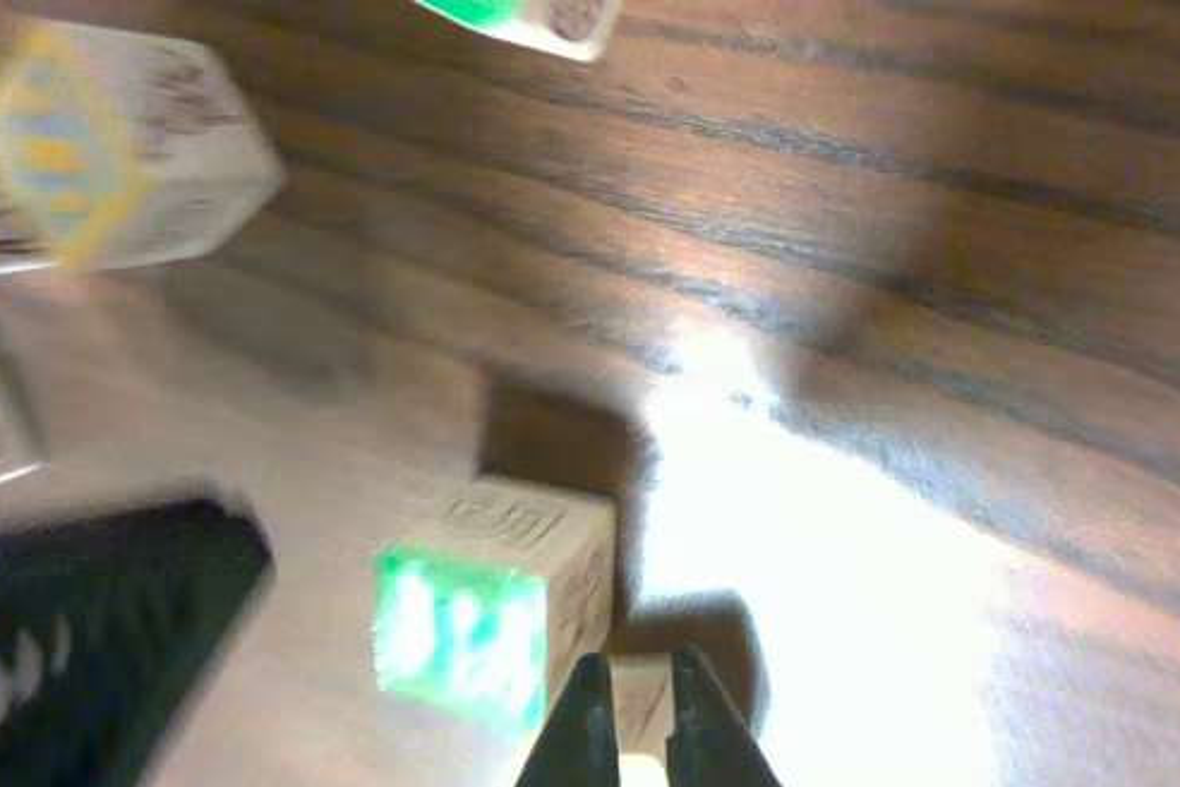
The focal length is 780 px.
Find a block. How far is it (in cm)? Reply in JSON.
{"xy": [128, 145], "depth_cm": 12.0}
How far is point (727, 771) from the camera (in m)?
0.065
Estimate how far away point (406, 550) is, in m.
0.125
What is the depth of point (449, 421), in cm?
15.0
